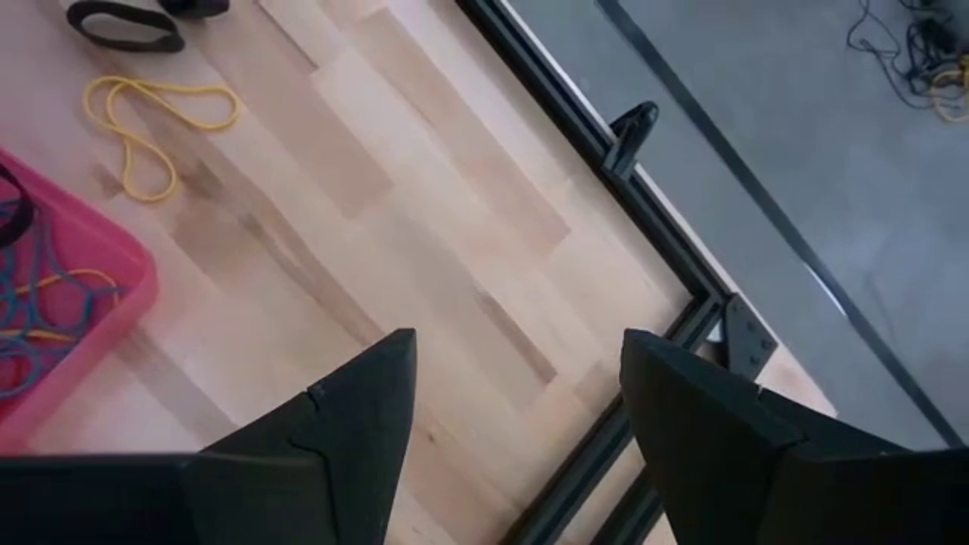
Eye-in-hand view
Input: Is the pink bin at x=96, y=244 left or right of the gripper, and by how much?
Output: 232 millimetres to the left
Input: Along the direction of approach, how far does the pink bin at x=96, y=244 lie ahead of the tips?
Output: 171 millimetres
